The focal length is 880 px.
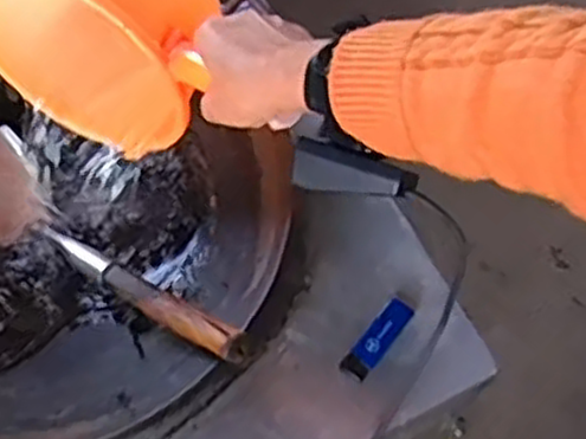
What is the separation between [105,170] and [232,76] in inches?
11.12

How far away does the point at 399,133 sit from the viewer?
459 mm

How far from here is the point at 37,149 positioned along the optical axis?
79.1cm

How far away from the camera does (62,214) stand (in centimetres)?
80.1

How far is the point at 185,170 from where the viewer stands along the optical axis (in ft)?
2.562

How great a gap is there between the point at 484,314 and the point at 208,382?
0.769 m

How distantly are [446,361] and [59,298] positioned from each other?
33.6 centimetres

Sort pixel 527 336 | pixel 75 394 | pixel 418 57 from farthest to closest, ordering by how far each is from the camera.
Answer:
pixel 527 336
pixel 75 394
pixel 418 57

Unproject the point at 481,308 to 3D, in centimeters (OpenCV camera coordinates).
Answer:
(29.3, 13.9, 138.8)

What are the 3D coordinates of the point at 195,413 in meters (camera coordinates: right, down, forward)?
(-0.078, 0.156, 0.706)

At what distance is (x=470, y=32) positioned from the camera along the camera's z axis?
1.370ft

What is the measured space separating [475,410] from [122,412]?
0.812m

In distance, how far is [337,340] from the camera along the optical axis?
731 mm

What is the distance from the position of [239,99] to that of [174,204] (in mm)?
261

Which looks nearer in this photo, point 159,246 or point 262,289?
point 262,289

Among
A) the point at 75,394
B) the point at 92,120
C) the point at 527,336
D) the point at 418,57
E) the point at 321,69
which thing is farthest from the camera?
the point at 527,336

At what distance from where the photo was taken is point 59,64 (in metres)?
0.723

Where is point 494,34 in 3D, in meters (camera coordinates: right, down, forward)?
(0.091, -0.083, 0.405)

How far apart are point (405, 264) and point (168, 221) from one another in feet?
0.686

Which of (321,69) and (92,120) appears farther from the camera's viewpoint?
(92,120)

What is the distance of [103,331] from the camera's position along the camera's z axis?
2.439ft

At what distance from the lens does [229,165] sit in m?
0.762

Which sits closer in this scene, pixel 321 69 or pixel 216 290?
pixel 321 69
